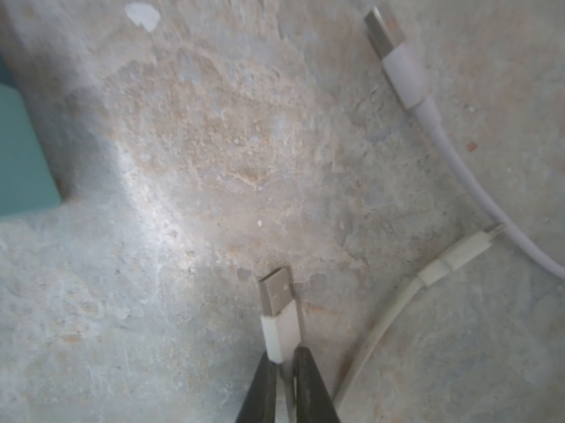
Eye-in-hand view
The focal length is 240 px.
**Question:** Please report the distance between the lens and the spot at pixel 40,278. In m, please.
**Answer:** 0.082 metres.

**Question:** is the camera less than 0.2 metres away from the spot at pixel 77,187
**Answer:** Yes.

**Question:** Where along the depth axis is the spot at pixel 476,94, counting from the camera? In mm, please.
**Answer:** 89 millimetres.

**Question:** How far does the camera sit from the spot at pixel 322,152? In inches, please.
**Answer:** 3.4 inches.

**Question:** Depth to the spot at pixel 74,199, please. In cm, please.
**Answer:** 8.0 centimetres.

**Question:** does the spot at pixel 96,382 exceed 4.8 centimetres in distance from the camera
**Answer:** Yes.

